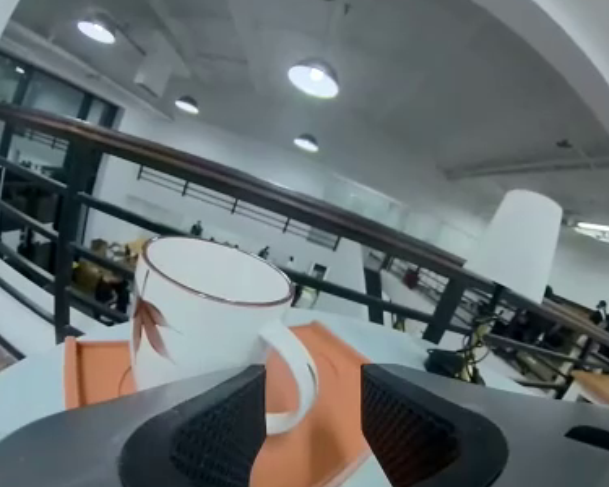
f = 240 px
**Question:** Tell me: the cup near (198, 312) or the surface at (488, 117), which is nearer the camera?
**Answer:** The cup near (198, 312)

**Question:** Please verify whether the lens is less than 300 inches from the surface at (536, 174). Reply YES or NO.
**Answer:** YES

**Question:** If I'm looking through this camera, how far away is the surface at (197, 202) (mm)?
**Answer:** 5831 millimetres

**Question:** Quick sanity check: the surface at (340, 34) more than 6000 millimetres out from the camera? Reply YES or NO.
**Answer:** NO

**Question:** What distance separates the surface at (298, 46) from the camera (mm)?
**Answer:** 3058 millimetres

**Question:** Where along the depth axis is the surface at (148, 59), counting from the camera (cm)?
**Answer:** 279.3 centimetres

